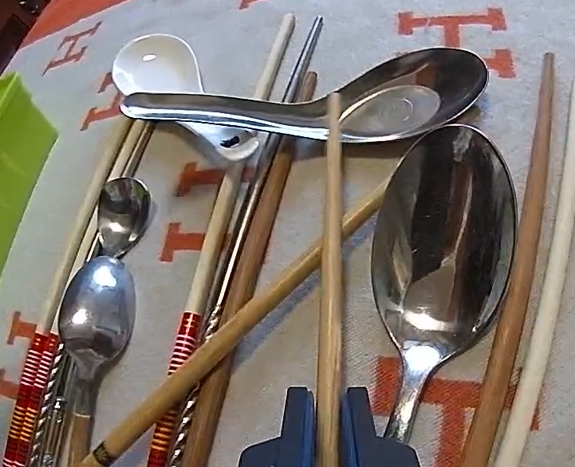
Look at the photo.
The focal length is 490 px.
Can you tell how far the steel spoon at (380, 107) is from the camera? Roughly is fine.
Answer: About 17 cm.
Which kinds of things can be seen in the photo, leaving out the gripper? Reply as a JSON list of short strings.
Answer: ["metal spoons", "white spoon", "chopsticks", "patterned cloth", "bright green object"]
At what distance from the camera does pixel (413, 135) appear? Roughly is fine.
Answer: Estimated at 16 cm.
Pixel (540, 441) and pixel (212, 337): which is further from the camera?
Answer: Pixel (212, 337) is deeper.
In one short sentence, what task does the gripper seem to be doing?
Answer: It seems to be picking up a wooden chopstick from among assorted utensils.
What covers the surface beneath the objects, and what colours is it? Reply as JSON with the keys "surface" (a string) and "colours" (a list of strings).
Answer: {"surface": "patterned cloth", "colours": ["grey", "orange-red"]}
